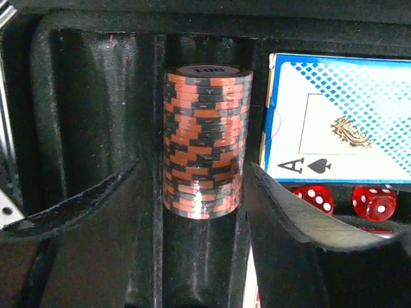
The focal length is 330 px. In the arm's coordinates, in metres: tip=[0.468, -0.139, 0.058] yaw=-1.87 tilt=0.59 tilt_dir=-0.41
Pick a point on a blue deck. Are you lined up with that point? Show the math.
Blue deck: at (360, 117)
Spot straight below the gripper: (195, 168)
Offset right in the picture ≈ 0.080 m
Offset up in the picture ≈ 0.021 m
Picture right, in the arm's axes = (cos(yaw), sin(yaw)) = (cos(-1.87), sin(-1.87)) = (-0.295, -0.956)
Picture up, in the arm's axes = (-sin(yaw), cos(yaw)) = (0.956, -0.295)
Move = offset right * picture right + offset up * picture up = 0.080 * (-0.295, -0.956) + 0.021 * (0.956, -0.295) = (-0.004, -0.083) m
Target = tip + move = (0.468, -0.139) + (-0.004, -0.083) = (0.464, -0.222) m
Length of the move = sqrt((-0.004)^2 + (-0.083)^2) = 0.083 m
Lined up (within 0.02 m)? 0.083 >= 0.02, so no
